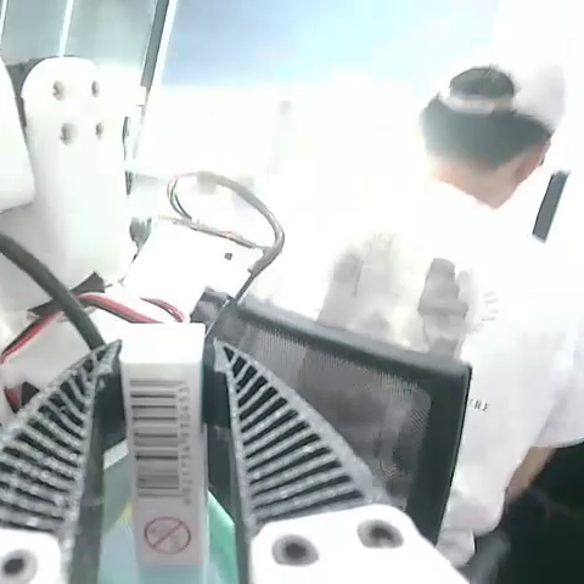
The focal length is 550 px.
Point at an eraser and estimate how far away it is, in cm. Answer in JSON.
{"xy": [162, 462], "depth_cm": 13.3}
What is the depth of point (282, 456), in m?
0.10
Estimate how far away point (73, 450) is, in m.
0.10
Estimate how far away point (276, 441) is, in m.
0.10
